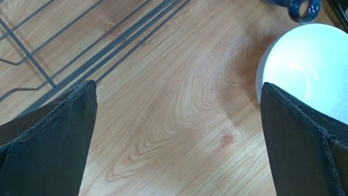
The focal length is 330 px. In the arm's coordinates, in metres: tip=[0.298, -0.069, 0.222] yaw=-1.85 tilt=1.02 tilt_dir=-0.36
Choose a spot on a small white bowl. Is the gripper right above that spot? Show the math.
Small white bowl: pixel (317, 74)
Going straight down, the gripper lands at: (154, 96)
Offset right in the image ≈ 0.186 m
Offset up in the image ≈ 0.027 m
Image right, in the arm's axes = (cos(yaw), sin(yaw)) = (cos(-1.85), sin(-1.85)) = (-0.276, -0.961)
Image up, in the arm's axes = (-sin(yaw), cos(yaw)) = (0.961, -0.276)
Move = offset right × image right + offset up × image up = 0.186 × (-0.276, -0.961) + 0.027 × (0.961, -0.276) = (-0.025, -0.186) m
New position = tip + move = (0.298, -0.069) + (-0.025, -0.186) = (0.273, -0.255) m
Length of the move = √((-0.025)² + (-0.186)²) = 0.188 m
Lined up (within 0.02 m)? 0.188 ≥ 0.02, so no
